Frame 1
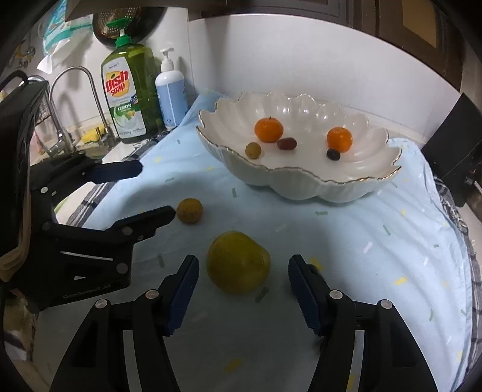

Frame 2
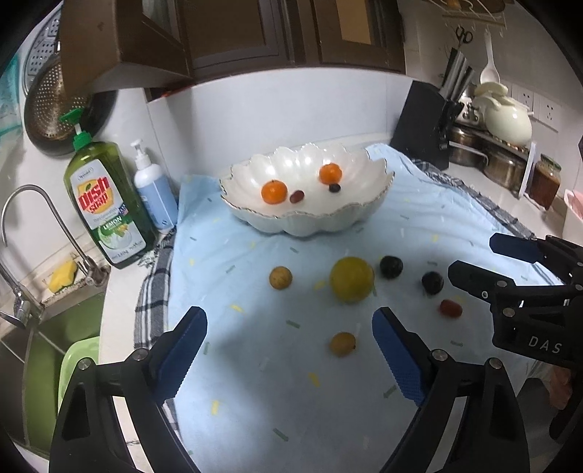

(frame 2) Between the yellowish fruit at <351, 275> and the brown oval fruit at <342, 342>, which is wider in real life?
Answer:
yellowish fruit
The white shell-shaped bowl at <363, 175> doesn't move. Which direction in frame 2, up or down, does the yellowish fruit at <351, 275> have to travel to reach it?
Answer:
up
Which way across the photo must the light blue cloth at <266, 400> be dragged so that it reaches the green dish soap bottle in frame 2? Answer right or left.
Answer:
left
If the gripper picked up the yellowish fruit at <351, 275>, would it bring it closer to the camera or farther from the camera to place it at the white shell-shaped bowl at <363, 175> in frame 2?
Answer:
farther
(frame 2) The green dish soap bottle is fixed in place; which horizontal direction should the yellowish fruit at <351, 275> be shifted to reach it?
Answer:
left
